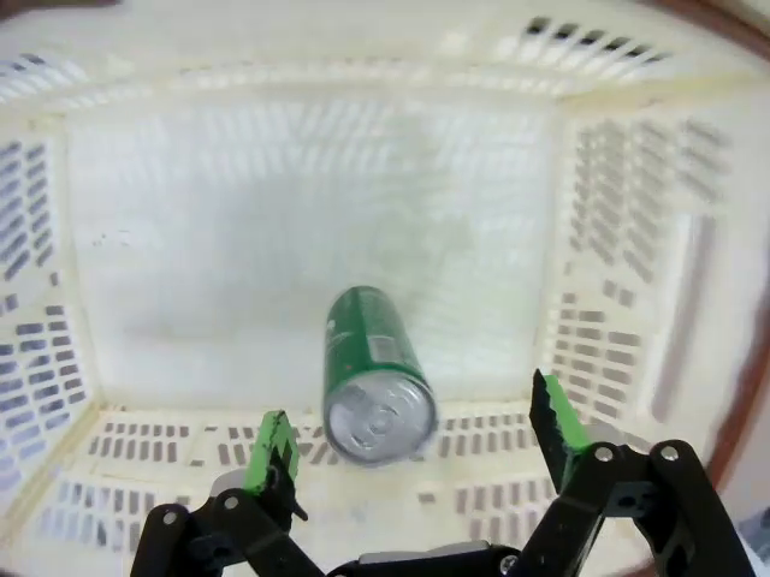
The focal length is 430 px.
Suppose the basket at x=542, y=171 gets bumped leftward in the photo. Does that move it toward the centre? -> yes
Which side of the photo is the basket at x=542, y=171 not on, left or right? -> left
